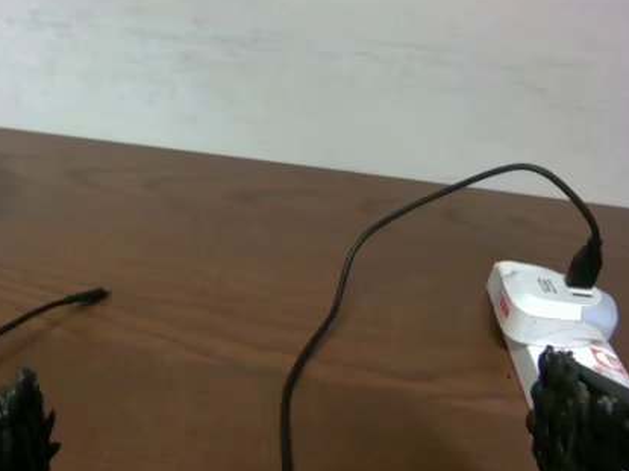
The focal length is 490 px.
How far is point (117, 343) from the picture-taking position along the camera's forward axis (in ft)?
1.080

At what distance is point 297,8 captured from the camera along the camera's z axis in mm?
533

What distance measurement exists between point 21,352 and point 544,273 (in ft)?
1.178

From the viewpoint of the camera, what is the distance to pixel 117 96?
59.8 centimetres

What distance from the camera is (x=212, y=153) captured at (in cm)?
62.5

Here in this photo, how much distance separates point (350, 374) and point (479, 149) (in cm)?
37.0

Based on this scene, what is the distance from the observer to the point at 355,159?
2.012 feet

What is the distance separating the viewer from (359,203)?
545 mm

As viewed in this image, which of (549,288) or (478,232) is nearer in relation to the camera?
(549,288)

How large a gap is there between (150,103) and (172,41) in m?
0.082

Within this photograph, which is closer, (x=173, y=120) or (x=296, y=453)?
(x=296, y=453)

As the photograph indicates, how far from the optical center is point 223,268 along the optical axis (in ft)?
1.363

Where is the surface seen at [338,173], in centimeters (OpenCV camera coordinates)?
(2.9, -7.7, 61.3)

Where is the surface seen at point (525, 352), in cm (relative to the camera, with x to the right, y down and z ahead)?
(14.0, 7.8, 33.7)

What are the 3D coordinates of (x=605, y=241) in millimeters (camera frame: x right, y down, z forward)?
(299, 6, 528)

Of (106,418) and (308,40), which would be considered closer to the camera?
(106,418)

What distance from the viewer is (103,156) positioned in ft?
1.932

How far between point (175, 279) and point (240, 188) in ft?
0.593

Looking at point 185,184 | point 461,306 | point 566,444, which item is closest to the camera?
point 566,444

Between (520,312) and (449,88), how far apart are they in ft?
1.040

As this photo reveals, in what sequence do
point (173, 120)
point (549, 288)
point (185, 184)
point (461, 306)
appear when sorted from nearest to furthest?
point (549, 288)
point (461, 306)
point (185, 184)
point (173, 120)

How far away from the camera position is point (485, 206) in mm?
571

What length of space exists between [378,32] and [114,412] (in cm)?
45.5
